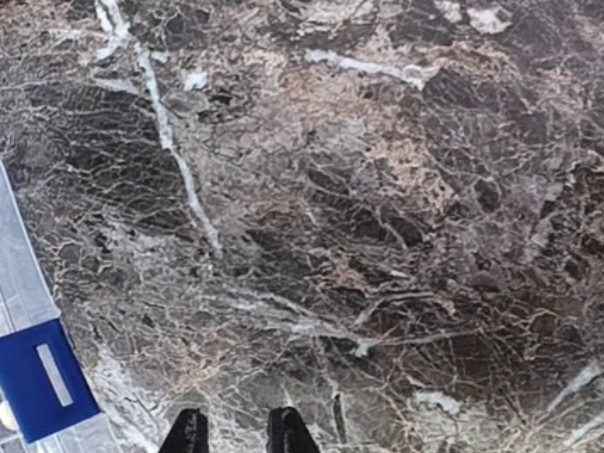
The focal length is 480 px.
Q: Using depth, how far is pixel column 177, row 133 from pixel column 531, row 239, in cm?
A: about 12.5 centimeters
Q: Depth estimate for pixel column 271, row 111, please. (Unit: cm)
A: about 15.8 centimeters
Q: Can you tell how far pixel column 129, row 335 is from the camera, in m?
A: about 0.155 meters
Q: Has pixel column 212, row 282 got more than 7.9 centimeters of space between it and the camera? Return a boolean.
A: true
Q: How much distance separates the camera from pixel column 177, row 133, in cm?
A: about 16.1 centimeters
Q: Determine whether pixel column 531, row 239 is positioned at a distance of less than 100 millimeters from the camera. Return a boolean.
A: false
